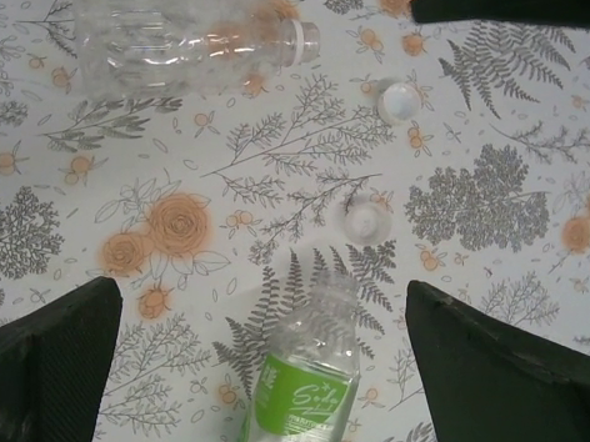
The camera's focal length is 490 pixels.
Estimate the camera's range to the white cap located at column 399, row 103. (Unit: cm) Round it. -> 39 centimeters
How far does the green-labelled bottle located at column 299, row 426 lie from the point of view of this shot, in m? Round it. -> 0.29 meters
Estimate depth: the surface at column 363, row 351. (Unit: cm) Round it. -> 37 centimeters
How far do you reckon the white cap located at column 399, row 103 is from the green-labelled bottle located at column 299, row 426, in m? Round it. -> 0.25 meters
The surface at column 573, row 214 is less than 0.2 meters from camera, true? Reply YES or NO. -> NO
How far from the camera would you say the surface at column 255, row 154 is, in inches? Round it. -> 14 inches
